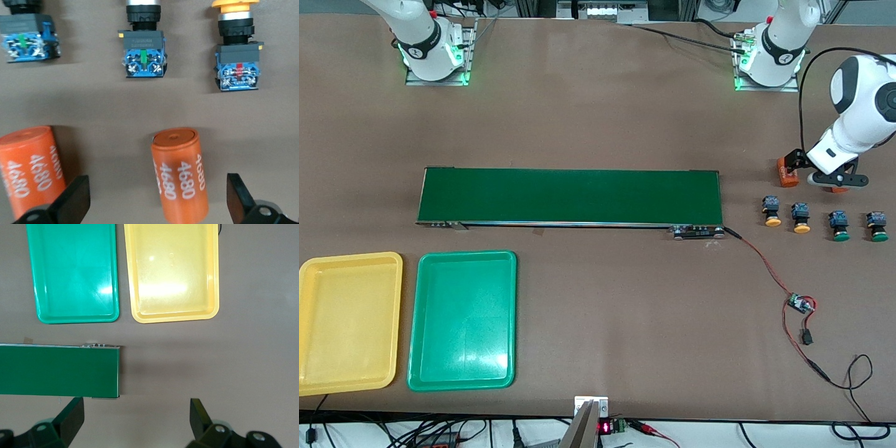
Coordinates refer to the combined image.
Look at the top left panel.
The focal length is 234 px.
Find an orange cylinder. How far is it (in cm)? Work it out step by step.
Location: (181, 177)
Endpoints: (157, 180), (204, 174)
Size in pixels = √((204 − 157)² + (180 − 174)²) = 47 px
Real size ≈ 4.3 cm
Distance = focal length × real size ÷ size in pixels = 234 × 4.3 ÷ 47 = 21.4 cm
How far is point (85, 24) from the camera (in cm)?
21.8
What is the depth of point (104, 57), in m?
0.223
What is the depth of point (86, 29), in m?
0.218
